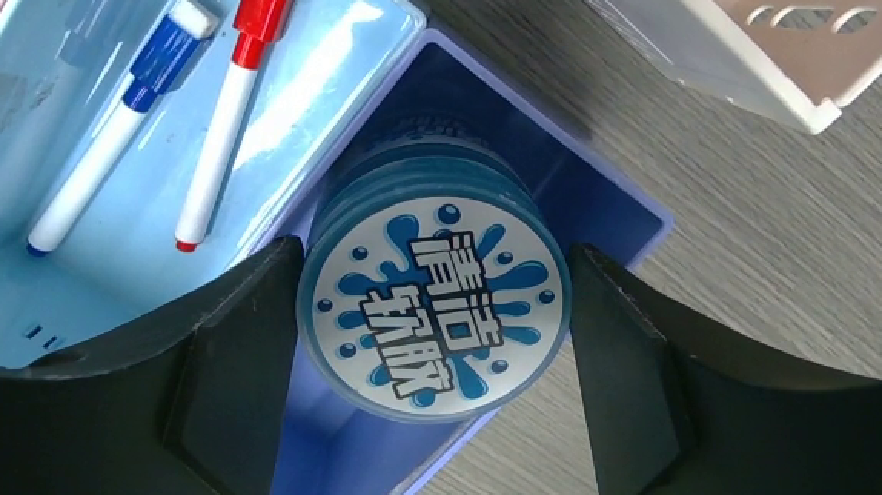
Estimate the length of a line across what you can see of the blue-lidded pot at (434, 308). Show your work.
Actual span: about 5.9 cm
Edges: (307, 350), (535, 208)
Span in the image = sqrt((535 - 307)^2 + (350 - 208)^2) = 269 px
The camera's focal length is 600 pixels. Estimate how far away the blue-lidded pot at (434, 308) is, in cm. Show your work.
Depth = focal length * actual span / span in the image = 600 * 5.9 / 269 = 13.2 cm
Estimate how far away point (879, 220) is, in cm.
21.3
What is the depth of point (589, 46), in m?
0.199
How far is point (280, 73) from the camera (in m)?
0.200
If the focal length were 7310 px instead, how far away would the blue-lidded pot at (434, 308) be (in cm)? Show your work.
Depth = focal length * actual span / span in the image = 7310 * 5.9 / 269 = 160.3 cm
